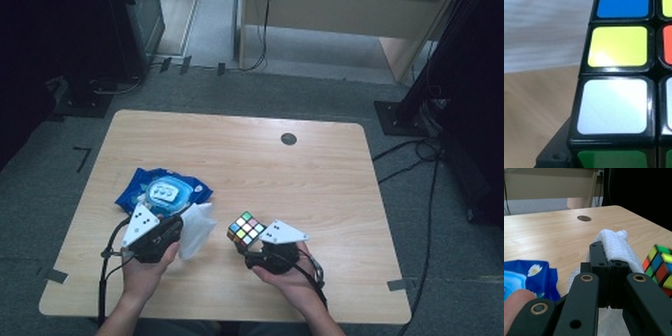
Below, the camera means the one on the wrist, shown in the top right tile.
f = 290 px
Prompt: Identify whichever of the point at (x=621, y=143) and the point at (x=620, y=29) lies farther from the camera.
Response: point at (x=620, y=29)

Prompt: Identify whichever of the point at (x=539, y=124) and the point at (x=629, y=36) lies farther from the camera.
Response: point at (x=539, y=124)

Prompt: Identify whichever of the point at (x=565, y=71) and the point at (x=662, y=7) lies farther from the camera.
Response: point at (x=565, y=71)

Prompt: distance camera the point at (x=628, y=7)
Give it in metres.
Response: 0.090

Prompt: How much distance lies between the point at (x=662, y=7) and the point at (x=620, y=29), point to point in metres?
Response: 0.015

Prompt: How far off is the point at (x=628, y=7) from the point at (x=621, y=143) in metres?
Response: 0.045

